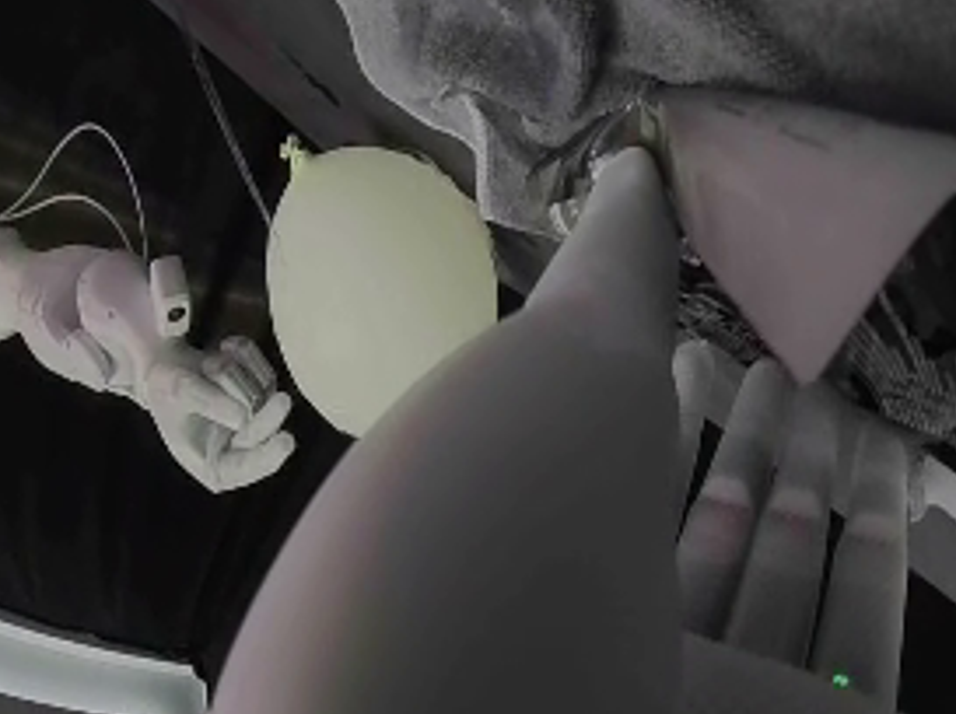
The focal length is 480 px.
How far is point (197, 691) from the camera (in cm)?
139.8
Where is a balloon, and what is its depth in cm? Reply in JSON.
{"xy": [383, 267], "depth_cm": 26.5}
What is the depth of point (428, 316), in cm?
28.0
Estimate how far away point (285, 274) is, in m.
0.261
